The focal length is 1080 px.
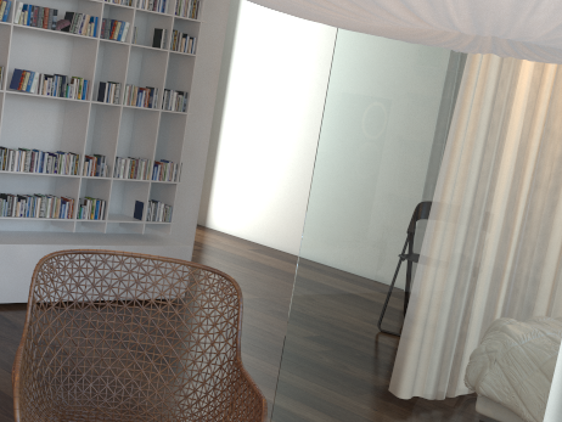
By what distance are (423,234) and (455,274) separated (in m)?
0.19

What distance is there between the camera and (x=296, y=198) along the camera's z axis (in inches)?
342

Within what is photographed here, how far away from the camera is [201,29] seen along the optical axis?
20.9 ft

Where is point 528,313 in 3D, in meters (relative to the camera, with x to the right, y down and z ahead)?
(0.77, 0.32, 3.37)

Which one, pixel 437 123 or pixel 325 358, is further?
pixel 325 358

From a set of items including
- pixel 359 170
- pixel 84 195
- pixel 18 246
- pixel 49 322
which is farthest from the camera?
pixel 84 195

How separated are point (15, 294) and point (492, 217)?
2.83 metres

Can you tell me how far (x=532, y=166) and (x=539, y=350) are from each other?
1.87 feet

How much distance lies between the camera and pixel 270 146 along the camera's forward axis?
8922 millimetres

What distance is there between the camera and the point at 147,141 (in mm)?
6066

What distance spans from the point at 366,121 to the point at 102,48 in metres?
2.49

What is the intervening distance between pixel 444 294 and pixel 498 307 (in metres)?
0.21

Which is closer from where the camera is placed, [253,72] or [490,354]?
[490,354]

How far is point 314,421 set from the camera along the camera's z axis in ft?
13.1

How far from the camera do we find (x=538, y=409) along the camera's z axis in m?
3.33

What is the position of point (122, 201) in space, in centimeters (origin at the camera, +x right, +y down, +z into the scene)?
(-92, -6, 622)

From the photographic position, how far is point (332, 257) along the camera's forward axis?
3.96 meters

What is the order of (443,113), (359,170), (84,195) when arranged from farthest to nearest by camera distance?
(84,195) > (359,170) > (443,113)

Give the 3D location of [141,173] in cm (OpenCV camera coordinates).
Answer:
(-78, -21, 601)

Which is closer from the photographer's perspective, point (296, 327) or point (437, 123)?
point (437, 123)

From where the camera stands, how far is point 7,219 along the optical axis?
571cm

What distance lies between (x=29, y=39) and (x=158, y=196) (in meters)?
1.22

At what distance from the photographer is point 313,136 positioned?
859cm
